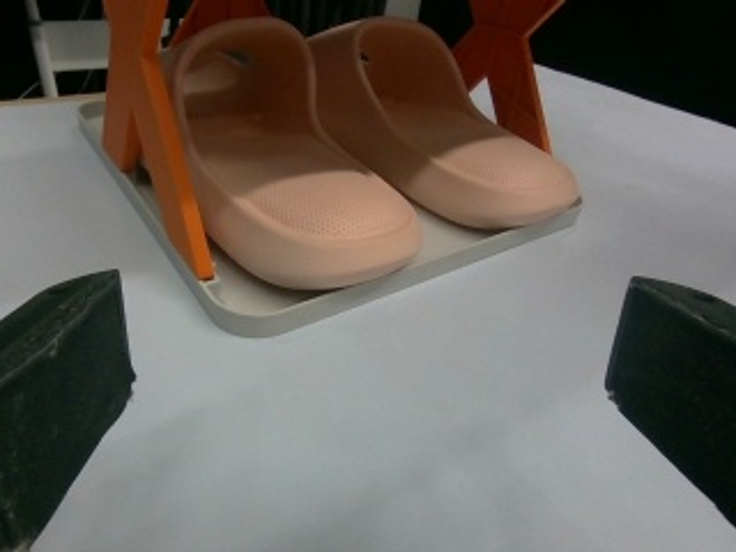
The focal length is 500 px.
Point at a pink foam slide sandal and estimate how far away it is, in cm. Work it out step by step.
Pixel: (401, 116)
Endpoints: (329, 30), (519, 223)
Span in pixels = sqrt((519 - 329)**2 + (223 - 30)**2) = 271 px
Physical span ~ 16.0 cm
Distance = focal length * physical span / span in pixels = 500 * 16.0 / 271 = 29.5 cm
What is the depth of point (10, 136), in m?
0.320
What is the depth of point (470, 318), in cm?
22.0
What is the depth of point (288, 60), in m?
0.282
